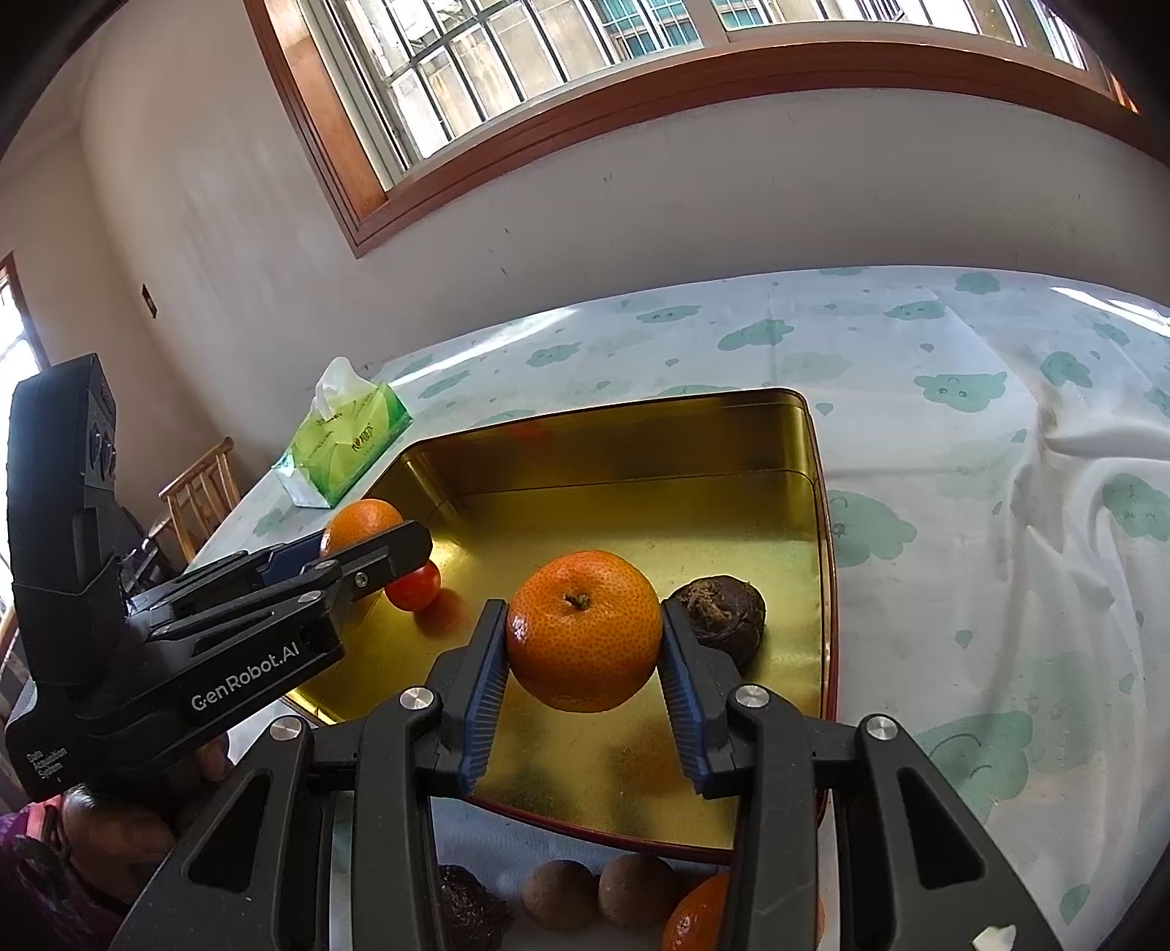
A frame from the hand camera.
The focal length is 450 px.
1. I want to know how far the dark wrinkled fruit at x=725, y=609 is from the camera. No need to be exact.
14 centimeters
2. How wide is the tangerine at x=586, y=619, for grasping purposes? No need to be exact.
4 centimeters
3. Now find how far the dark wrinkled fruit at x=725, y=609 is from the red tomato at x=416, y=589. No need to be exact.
15 centimeters
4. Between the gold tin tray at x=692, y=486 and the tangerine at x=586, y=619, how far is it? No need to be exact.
14 centimeters
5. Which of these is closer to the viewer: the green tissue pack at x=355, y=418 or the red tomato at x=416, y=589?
the red tomato
